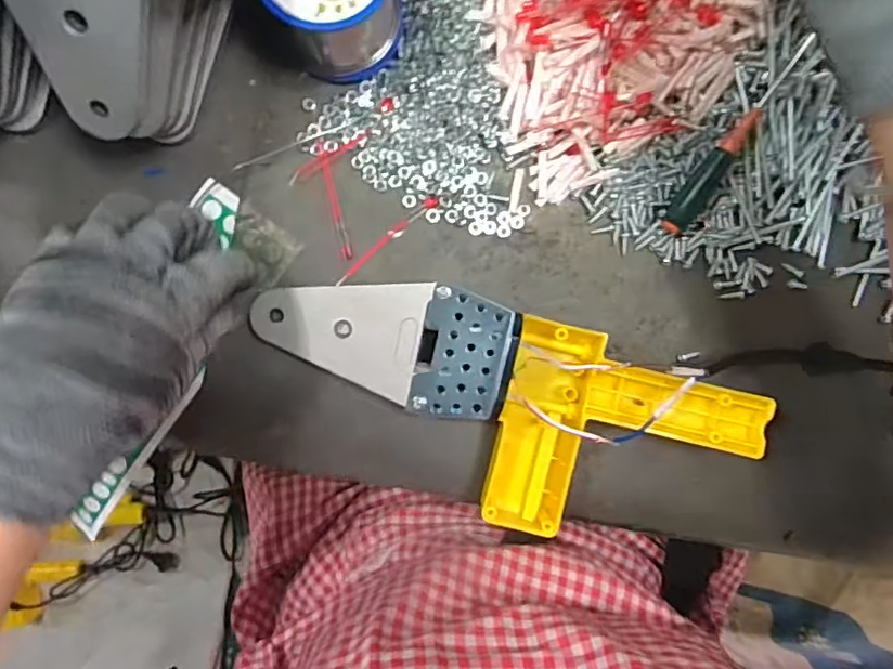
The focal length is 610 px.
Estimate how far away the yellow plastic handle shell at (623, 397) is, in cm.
34.6
